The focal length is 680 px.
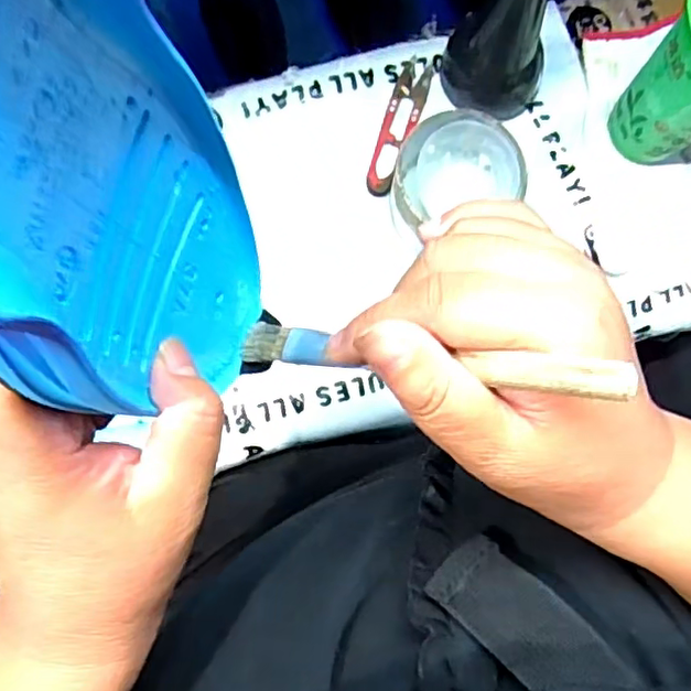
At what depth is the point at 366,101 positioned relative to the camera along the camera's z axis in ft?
1.60

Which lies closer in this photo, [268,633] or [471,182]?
[268,633]

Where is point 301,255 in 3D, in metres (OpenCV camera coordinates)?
(-0.029, -0.060, 0.474)

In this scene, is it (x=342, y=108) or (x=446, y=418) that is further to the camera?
(x=342, y=108)

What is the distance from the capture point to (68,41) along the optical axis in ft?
0.49

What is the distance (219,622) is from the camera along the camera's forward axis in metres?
0.30

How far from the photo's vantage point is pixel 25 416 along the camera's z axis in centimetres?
19.6

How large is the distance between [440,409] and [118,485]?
0.346 ft

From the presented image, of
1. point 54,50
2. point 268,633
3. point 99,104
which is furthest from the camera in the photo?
point 268,633

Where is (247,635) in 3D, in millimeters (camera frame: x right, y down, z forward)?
(-41, 123, 282)

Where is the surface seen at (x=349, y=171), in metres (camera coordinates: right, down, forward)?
(0.004, -0.118, 0.479)

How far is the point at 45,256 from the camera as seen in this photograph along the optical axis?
0.16 meters

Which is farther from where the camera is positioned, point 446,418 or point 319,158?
point 319,158

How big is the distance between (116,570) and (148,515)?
19mm

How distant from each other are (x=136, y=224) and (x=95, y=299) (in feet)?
0.09

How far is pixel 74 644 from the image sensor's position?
0.729 ft

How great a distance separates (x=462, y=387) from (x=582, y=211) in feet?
1.11

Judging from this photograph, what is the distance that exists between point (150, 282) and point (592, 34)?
423 millimetres

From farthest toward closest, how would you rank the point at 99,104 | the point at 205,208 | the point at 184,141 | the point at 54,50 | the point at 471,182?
the point at 471,182 → the point at 205,208 → the point at 184,141 → the point at 99,104 → the point at 54,50

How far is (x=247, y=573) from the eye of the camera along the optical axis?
1.033ft

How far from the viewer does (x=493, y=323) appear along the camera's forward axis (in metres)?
0.19

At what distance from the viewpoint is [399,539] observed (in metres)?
0.28

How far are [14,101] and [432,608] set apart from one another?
20.2cm
